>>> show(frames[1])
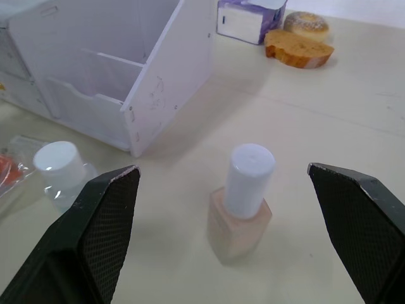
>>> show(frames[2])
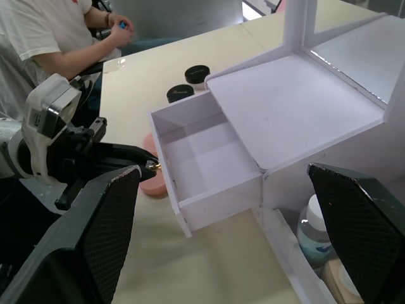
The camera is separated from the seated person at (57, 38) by 94.0 centimetres.
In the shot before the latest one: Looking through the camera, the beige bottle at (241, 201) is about 14.3 centimetres away.
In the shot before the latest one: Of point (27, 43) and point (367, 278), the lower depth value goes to point (367, 278).
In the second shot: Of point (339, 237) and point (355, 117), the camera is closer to point (339, 237).
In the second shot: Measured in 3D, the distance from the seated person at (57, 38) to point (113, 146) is 91.7 centimetres.
